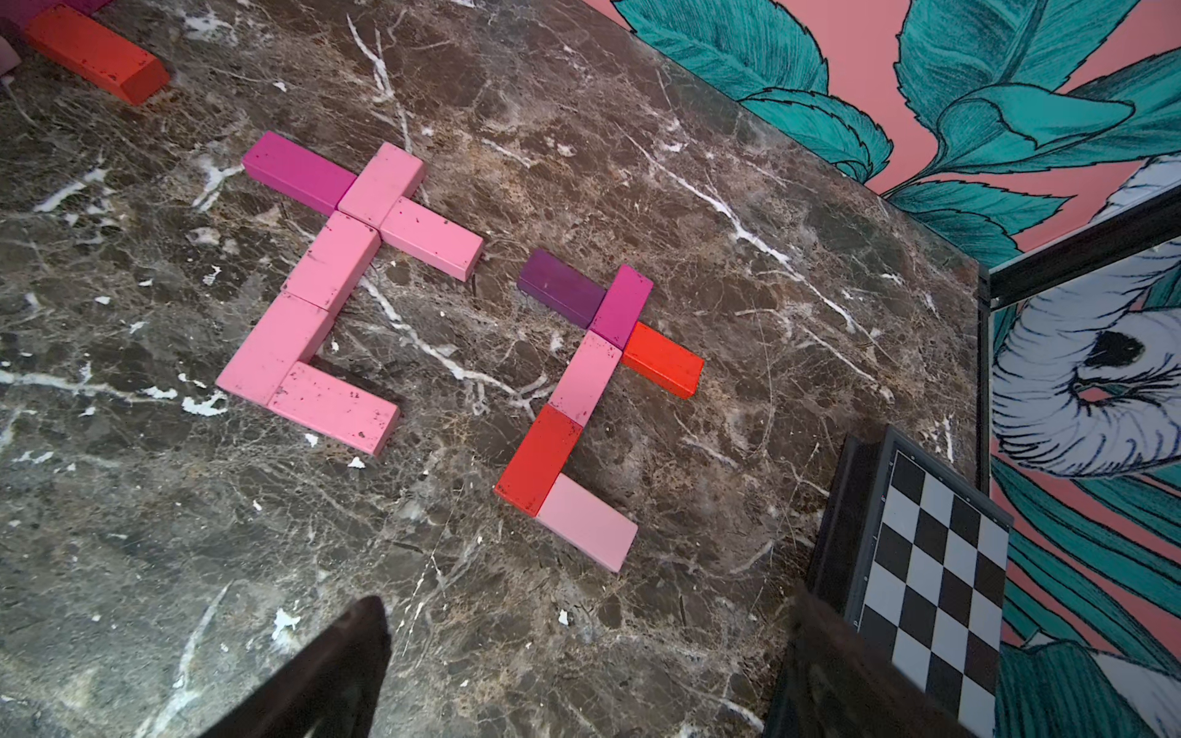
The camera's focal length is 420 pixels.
Question: Give an estimate of the overall length of the pale pink block seen at [572, 513].
Answer: approximately 59 millimetres

Question: is the red foot block seen at [535, 467] over 70 millimetres wide
Answer: no

Question: Could you tell me whether the magenta block seen at [293, 170] would fit into a gap 68 millimetres wide?
Answer: yes

